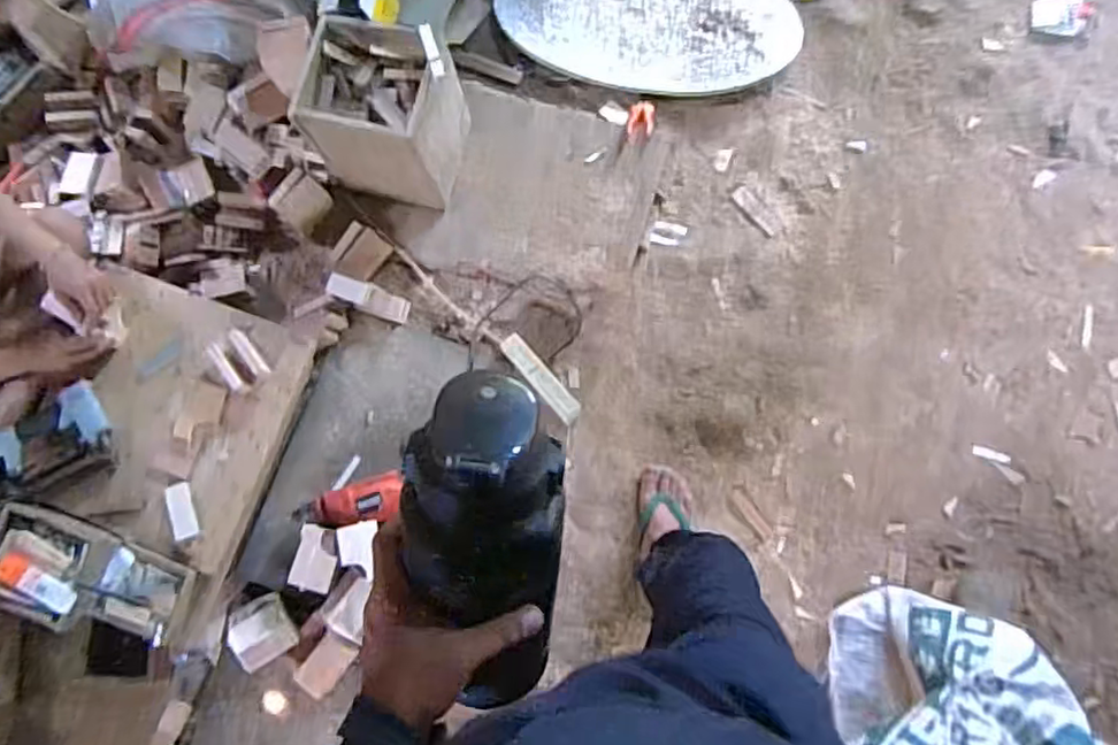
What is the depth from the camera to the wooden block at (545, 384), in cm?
143.9
